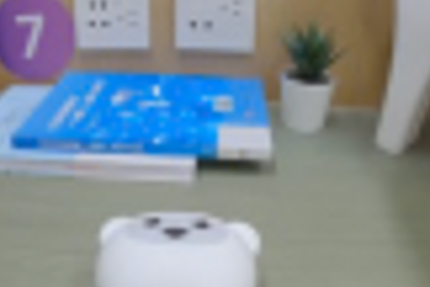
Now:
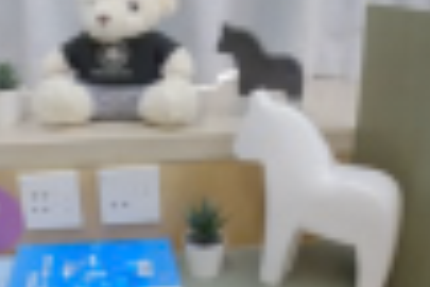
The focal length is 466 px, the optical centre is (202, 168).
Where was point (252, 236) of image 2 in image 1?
[368, 93]
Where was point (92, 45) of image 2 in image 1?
out of view
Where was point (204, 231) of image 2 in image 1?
[309, 62]
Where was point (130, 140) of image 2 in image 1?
out of view
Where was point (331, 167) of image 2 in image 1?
out of view
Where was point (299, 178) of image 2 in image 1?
out of view
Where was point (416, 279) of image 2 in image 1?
out of view
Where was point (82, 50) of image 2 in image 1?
out of view
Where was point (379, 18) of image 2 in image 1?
out of view
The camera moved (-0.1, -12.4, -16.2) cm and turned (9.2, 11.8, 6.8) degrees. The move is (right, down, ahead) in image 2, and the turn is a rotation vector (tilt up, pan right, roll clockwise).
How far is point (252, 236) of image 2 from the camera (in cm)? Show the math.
Match in image 1: (368, 93)
Lens distortion: too large to triangulate
Depth by eye ≈ 73.3 cm
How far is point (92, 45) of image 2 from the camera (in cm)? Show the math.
Match in image 1: out of view, so can't triangulate
Depth by eye ≈ 67.5 cm
